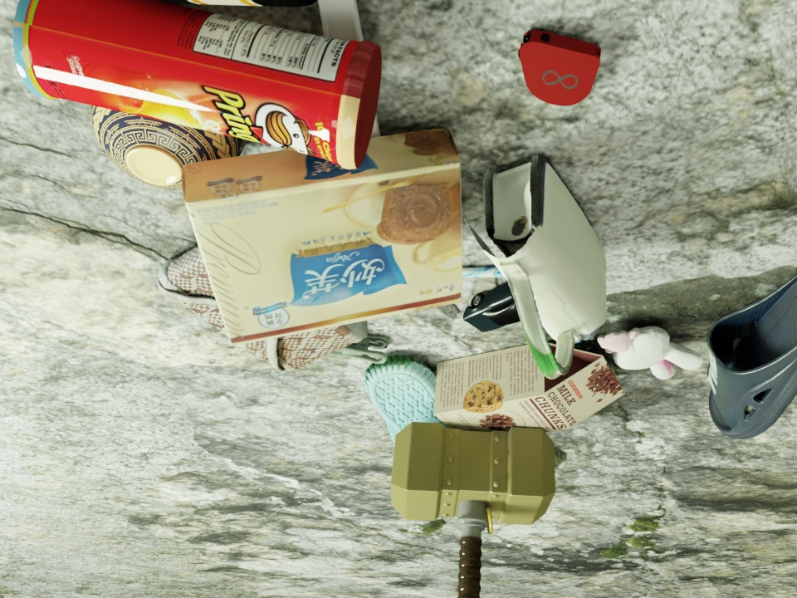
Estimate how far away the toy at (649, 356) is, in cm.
86.4
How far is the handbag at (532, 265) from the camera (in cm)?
64.8
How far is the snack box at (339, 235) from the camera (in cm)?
63.0
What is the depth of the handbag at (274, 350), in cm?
77.8
